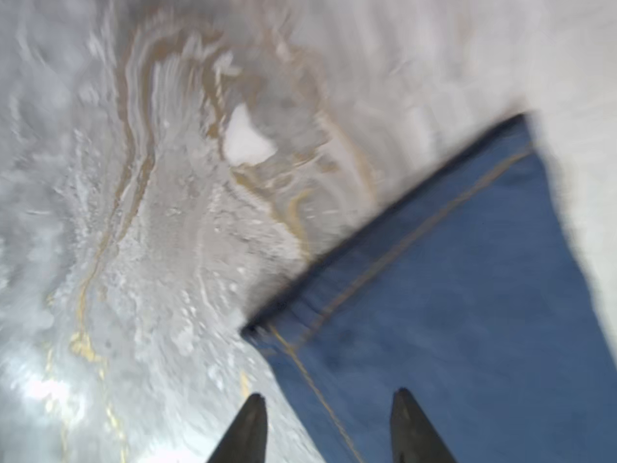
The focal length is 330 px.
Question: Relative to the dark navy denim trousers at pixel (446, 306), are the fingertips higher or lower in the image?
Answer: lower

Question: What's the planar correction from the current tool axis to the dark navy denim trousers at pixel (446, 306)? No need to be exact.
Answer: 6 cm right / 2 cm down

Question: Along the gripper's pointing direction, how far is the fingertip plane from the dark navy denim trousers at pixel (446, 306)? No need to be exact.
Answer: 7 cm

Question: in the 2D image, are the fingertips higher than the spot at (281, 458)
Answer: yes

